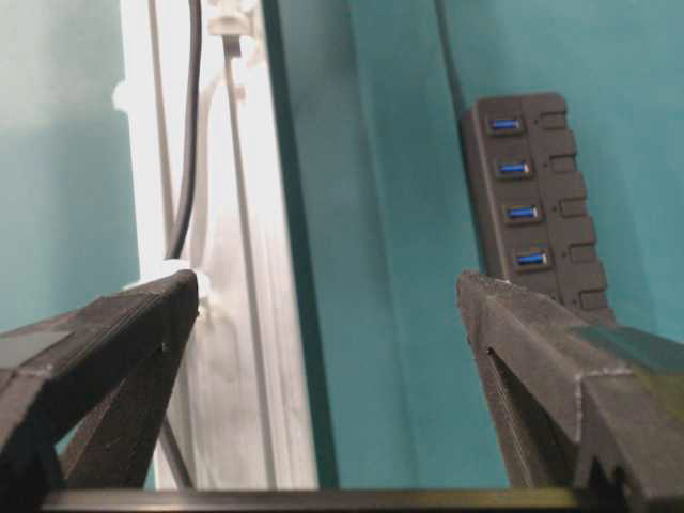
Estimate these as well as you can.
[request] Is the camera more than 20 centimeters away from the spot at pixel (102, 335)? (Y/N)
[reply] N.
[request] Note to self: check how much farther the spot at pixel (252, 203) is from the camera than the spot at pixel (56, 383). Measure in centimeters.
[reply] 20.2
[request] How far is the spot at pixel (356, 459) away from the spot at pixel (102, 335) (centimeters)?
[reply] 20.4
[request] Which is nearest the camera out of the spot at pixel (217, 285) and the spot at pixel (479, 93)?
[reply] spot at pixel (217, 285)
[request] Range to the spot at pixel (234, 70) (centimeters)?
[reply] 30.5
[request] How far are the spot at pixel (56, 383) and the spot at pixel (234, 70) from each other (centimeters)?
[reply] 24.3
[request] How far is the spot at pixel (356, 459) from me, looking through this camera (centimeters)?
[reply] 28.8
